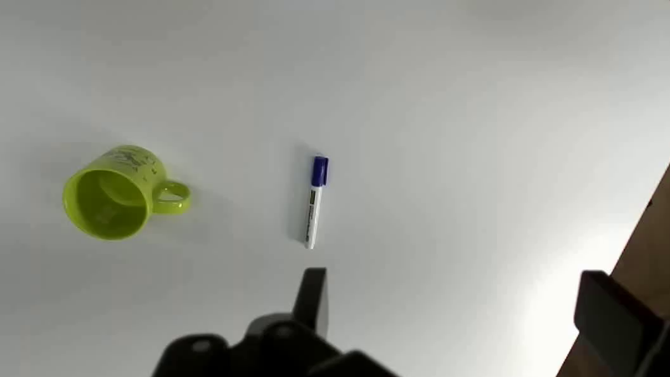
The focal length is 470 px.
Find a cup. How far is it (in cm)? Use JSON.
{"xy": [113, 207], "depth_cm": 57.2}
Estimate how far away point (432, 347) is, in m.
0.78
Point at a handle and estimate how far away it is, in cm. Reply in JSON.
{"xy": [166, 207], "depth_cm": 52.8}
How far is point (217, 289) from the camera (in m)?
0.67
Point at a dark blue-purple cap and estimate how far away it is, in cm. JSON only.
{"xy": [321, 160], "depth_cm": 60.2}
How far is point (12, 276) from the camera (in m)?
0.62
